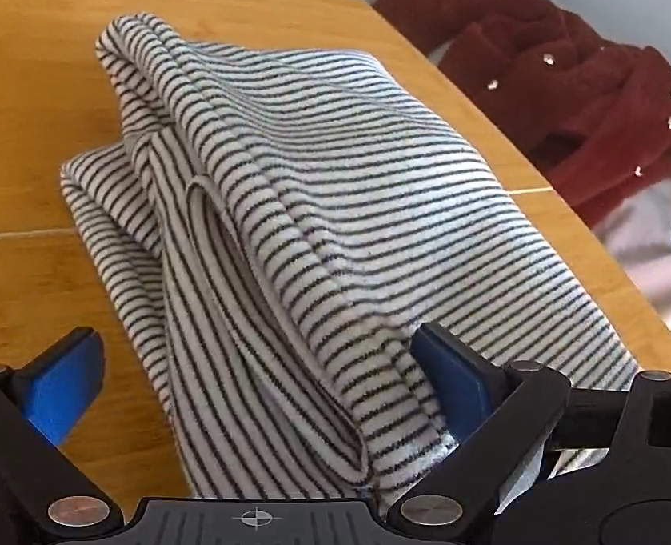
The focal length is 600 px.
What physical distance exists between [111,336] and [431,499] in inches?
5.72

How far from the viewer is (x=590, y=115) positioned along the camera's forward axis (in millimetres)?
722

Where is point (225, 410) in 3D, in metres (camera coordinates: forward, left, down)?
(0.132, 0.024, 0.031)

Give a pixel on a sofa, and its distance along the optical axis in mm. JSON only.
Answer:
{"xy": [613, 1], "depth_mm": 1284}

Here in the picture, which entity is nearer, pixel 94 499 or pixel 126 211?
pixel 94 499

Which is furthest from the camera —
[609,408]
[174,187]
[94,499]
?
[174,187]

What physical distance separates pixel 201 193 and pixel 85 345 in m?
0.048

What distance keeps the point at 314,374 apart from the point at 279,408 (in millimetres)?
12

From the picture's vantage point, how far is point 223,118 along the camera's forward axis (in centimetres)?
14.7

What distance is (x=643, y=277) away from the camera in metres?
0.718

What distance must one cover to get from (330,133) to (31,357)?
0.381 ft

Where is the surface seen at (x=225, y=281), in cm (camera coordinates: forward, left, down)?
(14.0, 2.6, 0.2)

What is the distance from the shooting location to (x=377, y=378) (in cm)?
12.6

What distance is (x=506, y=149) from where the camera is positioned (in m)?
0.427

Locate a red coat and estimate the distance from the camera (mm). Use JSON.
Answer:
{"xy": [573, 89], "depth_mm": 749}

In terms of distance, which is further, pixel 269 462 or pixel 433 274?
pixel 433 274

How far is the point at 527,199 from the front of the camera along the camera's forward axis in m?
0.387

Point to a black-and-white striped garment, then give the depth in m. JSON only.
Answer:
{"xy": [293, 217], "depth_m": 0.138}

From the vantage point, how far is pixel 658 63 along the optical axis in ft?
2.619

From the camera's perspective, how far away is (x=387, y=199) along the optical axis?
17.1 centimetres
